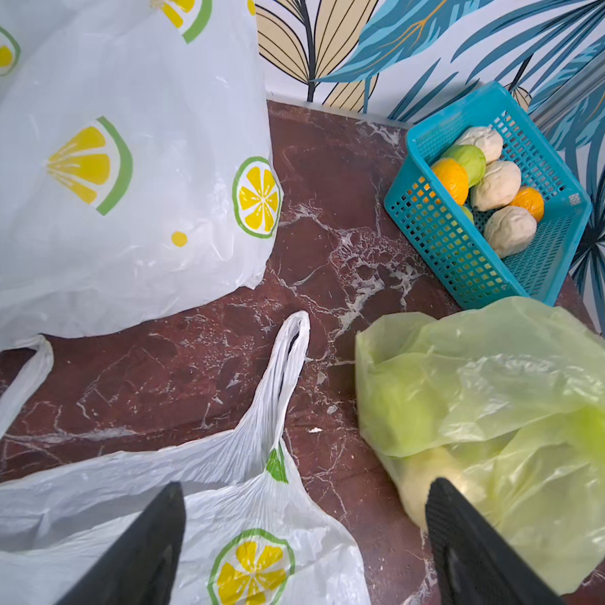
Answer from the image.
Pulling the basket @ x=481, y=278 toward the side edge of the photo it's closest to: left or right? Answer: Right.
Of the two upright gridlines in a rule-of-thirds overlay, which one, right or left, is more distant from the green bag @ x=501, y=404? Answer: Left.
